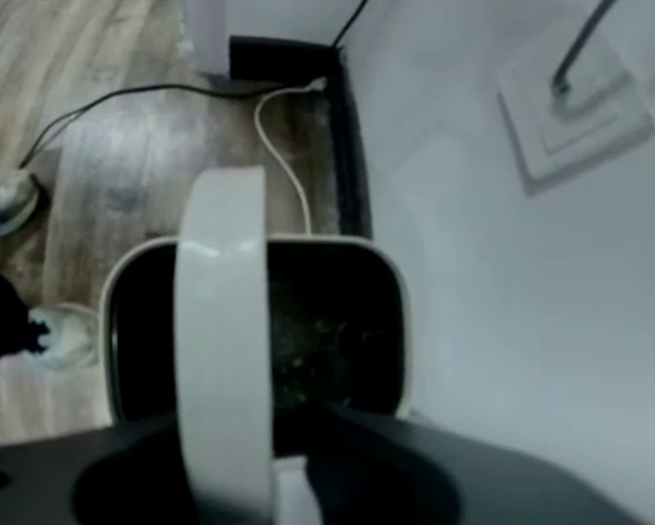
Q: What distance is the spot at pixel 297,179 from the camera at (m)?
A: 0.447 meters.
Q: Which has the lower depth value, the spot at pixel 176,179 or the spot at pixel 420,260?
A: The spot at pixel 420,260.
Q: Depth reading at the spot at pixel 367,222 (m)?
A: 0.390 meters.
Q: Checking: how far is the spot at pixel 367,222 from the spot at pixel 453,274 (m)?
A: 0.177 meters.
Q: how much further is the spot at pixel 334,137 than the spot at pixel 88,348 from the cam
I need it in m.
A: 0.196 meters.
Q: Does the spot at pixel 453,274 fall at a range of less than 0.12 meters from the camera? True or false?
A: False.
